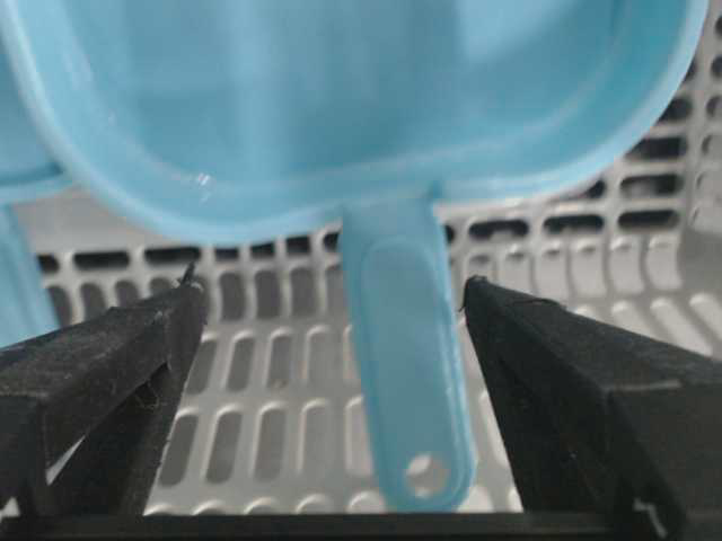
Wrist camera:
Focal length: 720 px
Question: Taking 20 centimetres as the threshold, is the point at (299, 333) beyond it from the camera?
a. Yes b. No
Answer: a.

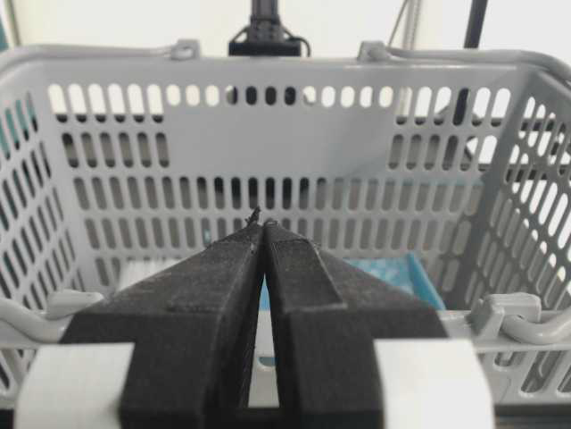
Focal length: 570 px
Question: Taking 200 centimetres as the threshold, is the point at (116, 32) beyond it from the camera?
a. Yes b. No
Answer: b.

